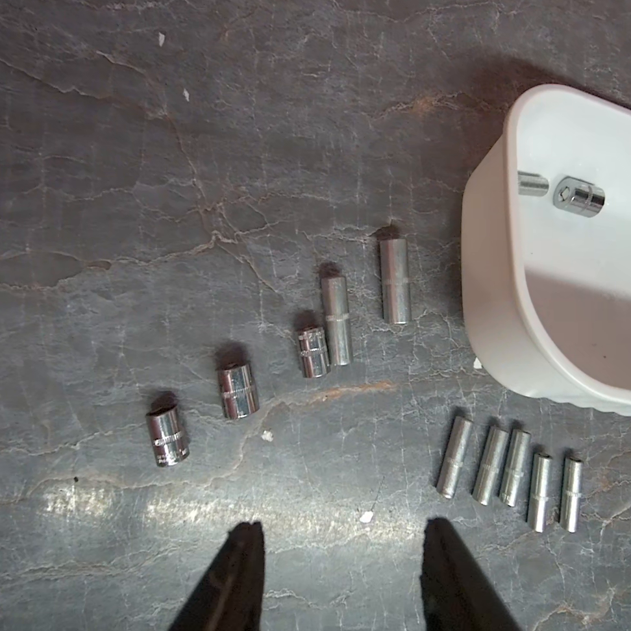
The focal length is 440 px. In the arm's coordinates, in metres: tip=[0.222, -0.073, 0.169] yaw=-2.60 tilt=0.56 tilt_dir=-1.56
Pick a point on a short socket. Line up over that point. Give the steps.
Short socket: at (239, 400)
Going straight down, the gripper lands at: (258, 395)
Error right in the image ~ -0.010 m
Error up in the image ~ -0.001 m
Image right, in the arm's axes = (cos(yaw), sin(yaw)) = (cos(-2.60), sin(-2.60)) = (-0.857, -0.516)
Image up, in the arm's axes = (-sin(yaw), cos(yaw)) = (0.516, -0.857)
Move = error right * image right + error up * image up = -0.010 * (-0.857, -0.516) + (-0.001) * (0.516, -0.857) = (0.008, 0.006) m
New position = tip + move = (0.222, -0.073) + (0.008, 0.006) = (0.230, -0.067) m
Distance to move = sqrt(0.008**2 + 0.006**2) = 0.010 m
Already lined up (within 0.02 m)? 0.010 < 0.02, so yes
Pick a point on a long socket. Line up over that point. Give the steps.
Long socket: at (456, 449)
Going straight down, the gripper lands at: (258, 395)
Error right in the image ~ 0.124 m
Error up in the image ~ -0.041 m
Image right, in the arm's axes = (cos(yaw), sin(yaw)) = (cos(-2.60), sin(-2.60)) = (-0.857, -0.516)
Image up, in the arm's axes = (-sin(yaw), cos(yaw)) = (0.516, -0.857)
Move = error right * image right + error up * image up = 0.124 * (-0.857, -0.516) + (-0.041) * (0.516, -0.857) = (-0.127, -0.029) m
New position = tip + move = (0.222, -0.073) + (-0.127, -0.029) = (0.095, -0.102) m
Distance to move = sqrt((-0.127)**2 + (-0.029)**2) = 0.130 m
Already lined up (within 0.02 m)? 0.130 >= 0.02, so no
